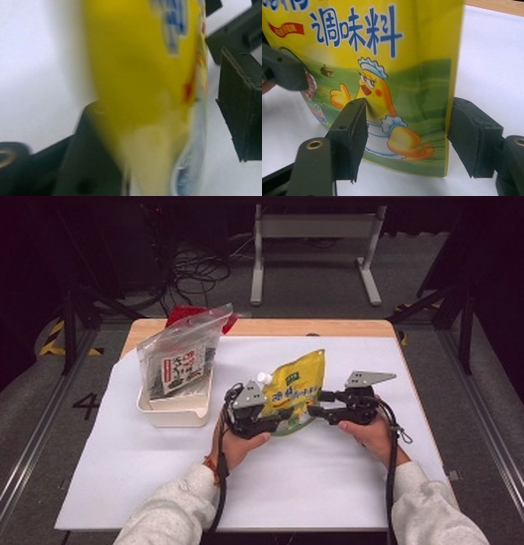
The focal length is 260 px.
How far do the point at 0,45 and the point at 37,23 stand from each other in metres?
0.046

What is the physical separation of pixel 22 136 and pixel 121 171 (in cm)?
15.2

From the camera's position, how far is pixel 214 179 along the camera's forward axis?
6.57 inches

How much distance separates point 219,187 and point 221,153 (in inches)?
0.98

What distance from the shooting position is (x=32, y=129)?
195 millimetres

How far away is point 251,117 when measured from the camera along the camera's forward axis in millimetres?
73

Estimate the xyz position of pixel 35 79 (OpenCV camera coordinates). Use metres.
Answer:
(-0.078, -0.016, 0.229)

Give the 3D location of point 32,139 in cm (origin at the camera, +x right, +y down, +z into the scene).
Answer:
(-6.5, 2.7, 19.0)

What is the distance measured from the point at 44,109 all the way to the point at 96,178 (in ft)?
0.532

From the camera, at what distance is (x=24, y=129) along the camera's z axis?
0.195 m

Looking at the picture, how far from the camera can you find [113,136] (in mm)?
65

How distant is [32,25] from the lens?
0.921 feet

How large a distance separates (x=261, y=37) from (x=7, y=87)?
0.629ft

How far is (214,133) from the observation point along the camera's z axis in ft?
0.625

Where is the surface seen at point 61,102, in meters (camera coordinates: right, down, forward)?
(-0.052, 0.003, 0.211)

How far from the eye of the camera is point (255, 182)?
0.165 meters

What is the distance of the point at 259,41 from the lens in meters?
0.139

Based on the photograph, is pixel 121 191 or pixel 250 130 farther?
pixel 250 130

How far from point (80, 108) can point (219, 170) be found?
0.111 m
